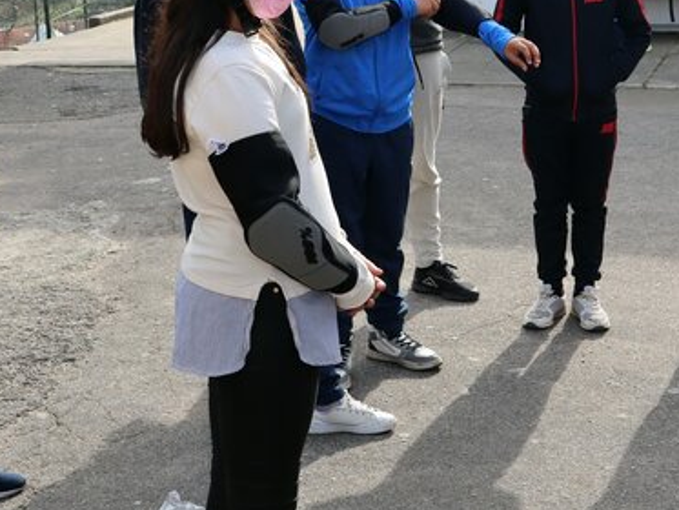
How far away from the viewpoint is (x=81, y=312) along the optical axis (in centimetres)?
706

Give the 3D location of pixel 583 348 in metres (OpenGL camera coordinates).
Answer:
(1.04, -0.40, -6.19)

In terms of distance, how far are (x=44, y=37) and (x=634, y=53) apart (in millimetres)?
16030

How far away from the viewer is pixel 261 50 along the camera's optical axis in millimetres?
3297

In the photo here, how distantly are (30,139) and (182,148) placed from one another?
27.2 ft

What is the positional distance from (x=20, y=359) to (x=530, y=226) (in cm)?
302

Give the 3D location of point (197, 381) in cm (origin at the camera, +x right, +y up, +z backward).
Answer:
(-55, -50, -606)

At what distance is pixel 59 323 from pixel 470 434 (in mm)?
2330

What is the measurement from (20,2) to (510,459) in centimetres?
3275

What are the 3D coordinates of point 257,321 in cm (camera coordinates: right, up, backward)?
(-18, -15, -332)

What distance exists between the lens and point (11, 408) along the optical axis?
5.93 meters

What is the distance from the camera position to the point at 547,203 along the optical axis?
21.2 ft

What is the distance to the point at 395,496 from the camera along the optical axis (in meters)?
4.93

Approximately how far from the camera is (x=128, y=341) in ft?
21.7

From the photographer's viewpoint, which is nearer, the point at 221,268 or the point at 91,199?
the point at 221,268

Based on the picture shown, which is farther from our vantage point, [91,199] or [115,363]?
[91,199]

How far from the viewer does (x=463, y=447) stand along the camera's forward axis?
208 inches

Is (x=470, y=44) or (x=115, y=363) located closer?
(x=115, y=363)

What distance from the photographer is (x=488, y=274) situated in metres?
7.33

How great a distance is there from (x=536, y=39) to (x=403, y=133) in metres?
0.94

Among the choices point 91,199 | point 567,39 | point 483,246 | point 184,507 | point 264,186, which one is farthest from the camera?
point 91,199

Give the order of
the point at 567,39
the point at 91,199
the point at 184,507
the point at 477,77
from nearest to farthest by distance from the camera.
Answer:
the point at 184,507 < the point at 567,39 < the point at 91,199 < the point at 477,77

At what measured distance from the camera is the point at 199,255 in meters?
3.41
